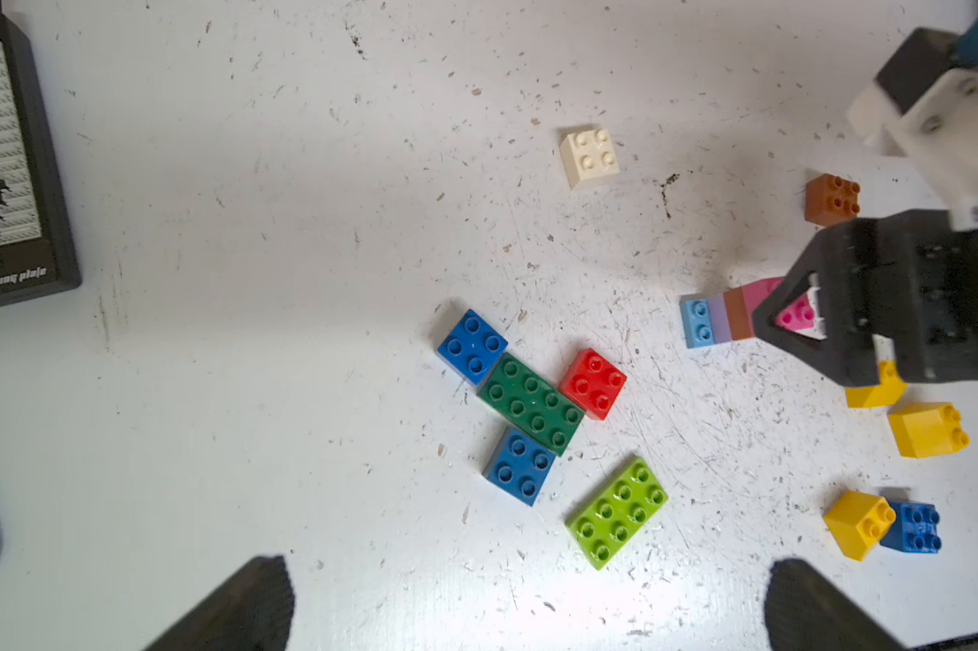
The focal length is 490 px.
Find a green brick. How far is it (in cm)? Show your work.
Pixel: (622, 510)
Edge pixels: (582, 548), (655, 477)
Size in pixels = √((655 − 582)² + (548 − 477)²) = 102 px
Real size ≈ 6.2 cm
Depth = focal length × real size / size in pixels = 490 × 6.2 / 102 = 29.8 cm
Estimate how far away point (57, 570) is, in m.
0.246
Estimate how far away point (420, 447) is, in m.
0.296
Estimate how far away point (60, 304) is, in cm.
26.5
